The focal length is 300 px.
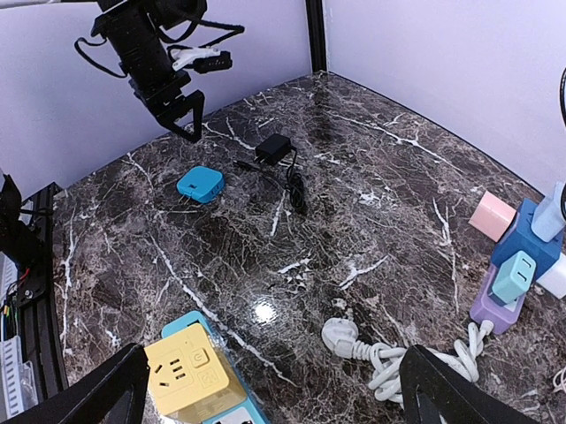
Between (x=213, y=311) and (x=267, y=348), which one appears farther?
(x=213, y=311)

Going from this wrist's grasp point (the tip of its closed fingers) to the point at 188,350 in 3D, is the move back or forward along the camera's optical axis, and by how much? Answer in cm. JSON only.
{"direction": "forward", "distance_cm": 11.0}

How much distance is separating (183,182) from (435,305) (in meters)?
0.39

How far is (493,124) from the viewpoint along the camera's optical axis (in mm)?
418

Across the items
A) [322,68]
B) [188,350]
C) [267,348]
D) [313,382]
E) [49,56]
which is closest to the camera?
[188,350]

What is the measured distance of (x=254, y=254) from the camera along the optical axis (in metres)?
0.36

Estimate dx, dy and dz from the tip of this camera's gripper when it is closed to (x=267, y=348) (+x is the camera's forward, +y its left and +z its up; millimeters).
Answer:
(192, 7, -85)

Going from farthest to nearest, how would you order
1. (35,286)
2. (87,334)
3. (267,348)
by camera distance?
(35,286)
(87,334)
(267,348)

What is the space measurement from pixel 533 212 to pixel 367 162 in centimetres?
26.0

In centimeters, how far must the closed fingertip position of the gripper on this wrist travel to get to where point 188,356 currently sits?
13.5

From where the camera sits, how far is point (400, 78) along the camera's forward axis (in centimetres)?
55.4

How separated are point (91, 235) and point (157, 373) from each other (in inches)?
12.80

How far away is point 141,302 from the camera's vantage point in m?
0.34

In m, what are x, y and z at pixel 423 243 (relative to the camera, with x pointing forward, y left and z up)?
(0.340, -0.182, -0.037)

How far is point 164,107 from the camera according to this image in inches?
13.81

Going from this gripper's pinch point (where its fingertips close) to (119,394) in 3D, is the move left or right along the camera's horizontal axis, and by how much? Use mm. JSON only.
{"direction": "left", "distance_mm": 47}

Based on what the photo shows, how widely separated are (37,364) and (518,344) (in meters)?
0.58

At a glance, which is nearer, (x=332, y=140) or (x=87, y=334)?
(x=87, y=334)

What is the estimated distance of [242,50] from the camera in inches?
24.72

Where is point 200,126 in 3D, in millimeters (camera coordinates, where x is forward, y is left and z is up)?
(399, 102, 119)

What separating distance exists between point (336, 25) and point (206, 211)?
0.55 m

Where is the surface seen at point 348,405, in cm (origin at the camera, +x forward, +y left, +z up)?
(23.6, -6.8, -17.7)

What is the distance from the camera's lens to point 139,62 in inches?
12.36

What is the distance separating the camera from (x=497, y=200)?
0.872 ft

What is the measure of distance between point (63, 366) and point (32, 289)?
0.491 ft

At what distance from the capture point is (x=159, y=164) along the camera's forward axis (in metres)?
0.52

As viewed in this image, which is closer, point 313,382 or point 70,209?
point 313,382
